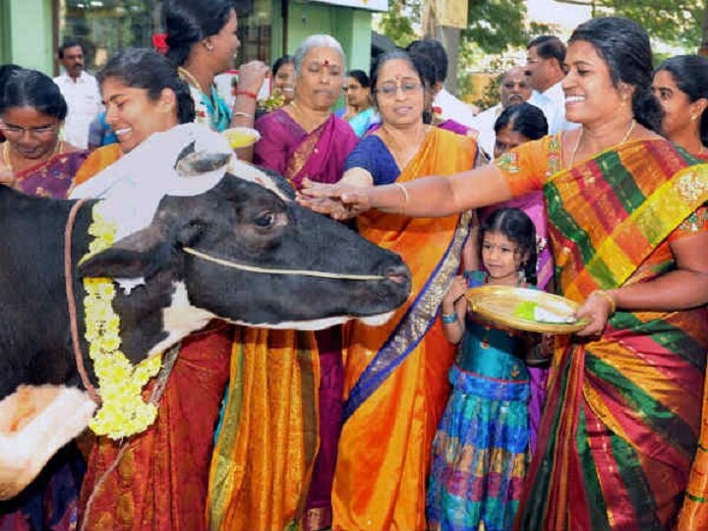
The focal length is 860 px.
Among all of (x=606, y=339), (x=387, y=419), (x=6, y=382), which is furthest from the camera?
(x=387, y=419)

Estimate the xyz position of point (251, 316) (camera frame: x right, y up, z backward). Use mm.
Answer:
(-322, -159, -2699)

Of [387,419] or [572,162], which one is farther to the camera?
[387,419]

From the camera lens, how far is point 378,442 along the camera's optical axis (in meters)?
4.06

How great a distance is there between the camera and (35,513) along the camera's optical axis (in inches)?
141

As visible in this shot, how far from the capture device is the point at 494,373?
152 inches

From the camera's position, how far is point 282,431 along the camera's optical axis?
3.73 metres

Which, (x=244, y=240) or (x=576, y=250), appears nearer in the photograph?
(x=244, y=240)

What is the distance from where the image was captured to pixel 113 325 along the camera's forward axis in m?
2.52

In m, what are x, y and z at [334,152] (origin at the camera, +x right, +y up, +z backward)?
(-0.10, 0.56, -4.29)

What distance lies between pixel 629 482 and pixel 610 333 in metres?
0.55

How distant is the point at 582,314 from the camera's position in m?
2.94

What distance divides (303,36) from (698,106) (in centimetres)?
912

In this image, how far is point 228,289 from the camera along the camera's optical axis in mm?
2611

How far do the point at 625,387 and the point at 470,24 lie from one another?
672 inches

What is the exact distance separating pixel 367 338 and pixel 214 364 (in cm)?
93

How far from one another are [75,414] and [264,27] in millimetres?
10580

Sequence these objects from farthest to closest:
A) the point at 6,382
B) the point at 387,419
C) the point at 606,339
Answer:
the point at 387,419 → the point at 606,339 → the point at 6,382

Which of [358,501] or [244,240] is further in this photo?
[358,501]

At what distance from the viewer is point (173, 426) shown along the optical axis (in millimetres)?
3229

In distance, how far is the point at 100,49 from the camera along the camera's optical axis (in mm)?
10914

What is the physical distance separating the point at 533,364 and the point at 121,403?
6.52ft

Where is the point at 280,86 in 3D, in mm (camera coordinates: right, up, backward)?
(-651, 1596, -7660)
